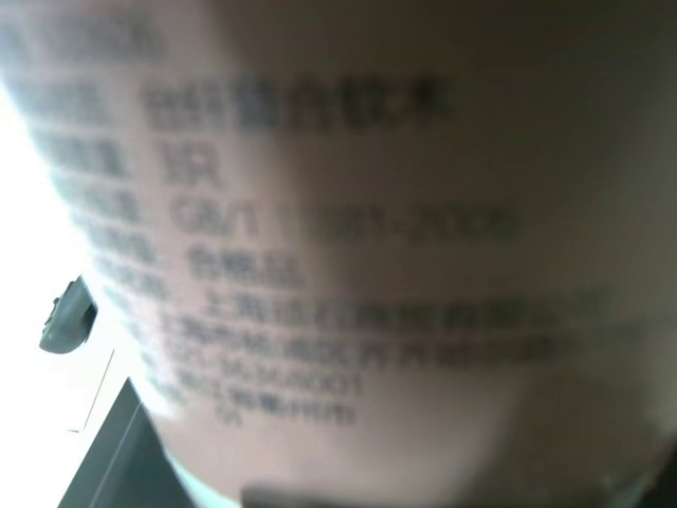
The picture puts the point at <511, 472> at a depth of 8.0 cm.
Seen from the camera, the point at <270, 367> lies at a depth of 7.3 cm.
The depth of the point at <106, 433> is 8.3 cm.
